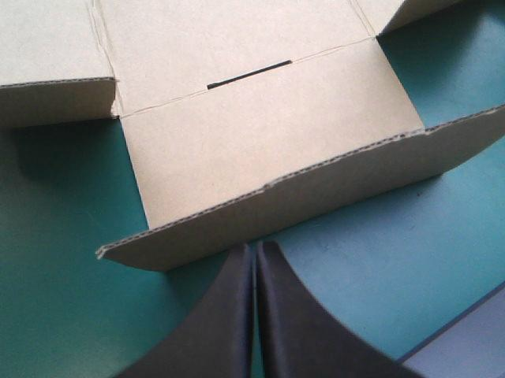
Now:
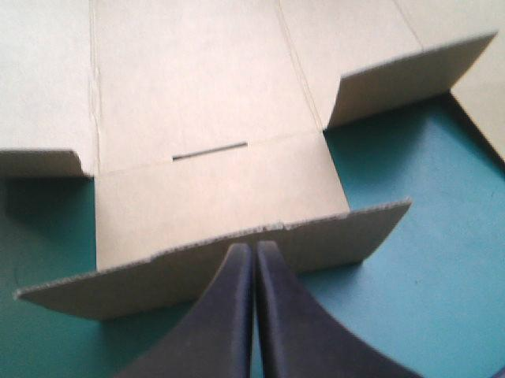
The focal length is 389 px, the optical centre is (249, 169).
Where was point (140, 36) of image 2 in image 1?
out of view
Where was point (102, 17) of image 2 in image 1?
out of view
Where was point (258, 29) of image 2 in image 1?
out of view
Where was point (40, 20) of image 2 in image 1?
out of view
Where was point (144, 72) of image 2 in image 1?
out of view
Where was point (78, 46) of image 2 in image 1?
out of view
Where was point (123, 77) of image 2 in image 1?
out of view
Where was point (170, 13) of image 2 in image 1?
out of view
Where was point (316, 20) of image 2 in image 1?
out of view
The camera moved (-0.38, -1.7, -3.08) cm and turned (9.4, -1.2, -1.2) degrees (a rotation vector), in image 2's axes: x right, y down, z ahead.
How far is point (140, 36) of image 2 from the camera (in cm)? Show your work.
Match in image 1: out of view, so can't triangulate
Estimated depth ≈ 36.9 cm
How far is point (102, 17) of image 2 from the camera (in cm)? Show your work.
Match in image 1: out of view, so can't triangulate
Estimated depth ≈ 38.2 cm
